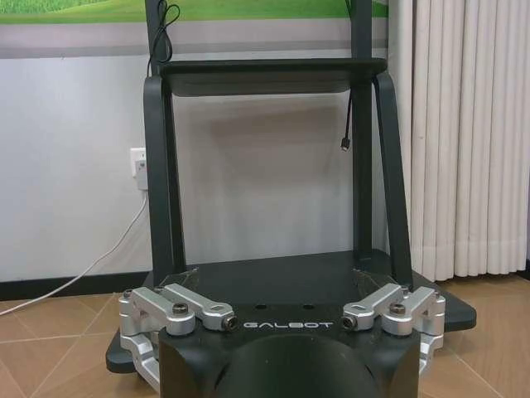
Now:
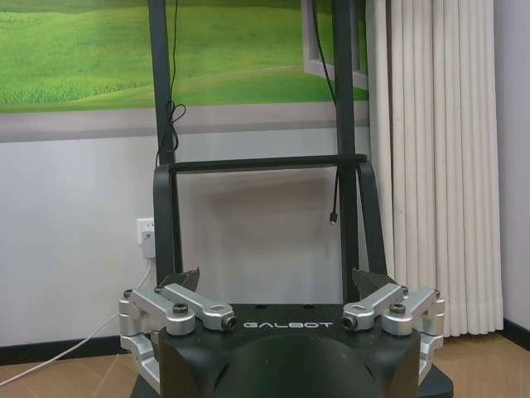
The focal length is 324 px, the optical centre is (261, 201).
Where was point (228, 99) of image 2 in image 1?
[229, 14]
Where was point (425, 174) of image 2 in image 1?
[449, 96]
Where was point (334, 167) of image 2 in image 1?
[347, 91]
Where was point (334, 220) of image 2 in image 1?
[347, 146]
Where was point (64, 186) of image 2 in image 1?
[49, 110]
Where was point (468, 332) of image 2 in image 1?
[487, 272]
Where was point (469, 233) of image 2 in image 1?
[495, 164]
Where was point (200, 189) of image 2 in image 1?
[199, 116]
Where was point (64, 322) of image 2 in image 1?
[56, 259]
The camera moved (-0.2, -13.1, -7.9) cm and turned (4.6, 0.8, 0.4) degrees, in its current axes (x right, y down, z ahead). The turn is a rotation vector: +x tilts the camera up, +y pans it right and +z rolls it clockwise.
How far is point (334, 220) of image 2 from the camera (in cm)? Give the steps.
Match in image 1: (347, 146)
Lens distortion: small
Corrected for the turn = (347, 146) rotated by (-4.6, -0.8, -0.4) degrees = (341, 172)
Shift in y = 172 − 220 = -48 px
Pixels from centre = 172 − 201 = -29 px
Depth = (focal length × move down − pixels from centre × move ahead) / shift = (324 × (-13.1) − (-29) × (-7.9)) / (-48) = (-4244.4 − 229.1) / (-48) = -4473.5 / (-48) = 93.2 cm
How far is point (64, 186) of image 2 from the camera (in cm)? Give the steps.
Match in image 1: (49, 110)
Lens distortion: small
Corrected for the turn = (49, 110) rotated by (-4.6, -0.8, -0.4) degrees = (46, 138)
Shift in y = 138 − 186 = -48 px
Pixels from centre = 138 − 201 = -63 px
Depth = (focal length × move down − pixels from centre × move ahead) / shift = (324 × (-13.1) − (-63) × (-7.9)) / (-48) = (-4244.4 − 497.7) / (-48) = -4742.1 / (-48) = 98.8 cm
